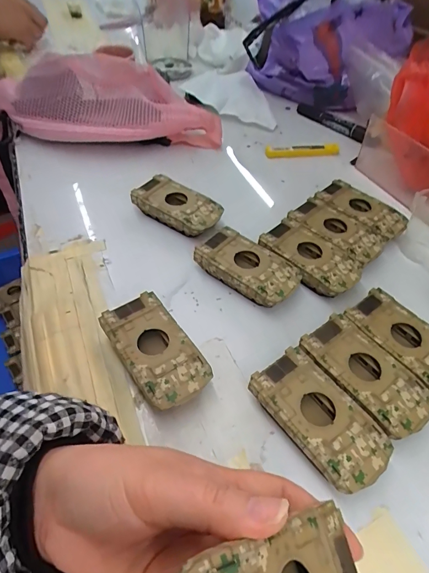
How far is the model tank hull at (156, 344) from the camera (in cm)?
29.5
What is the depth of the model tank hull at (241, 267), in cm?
35.6
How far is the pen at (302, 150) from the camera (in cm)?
51.6
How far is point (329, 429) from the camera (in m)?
0.253
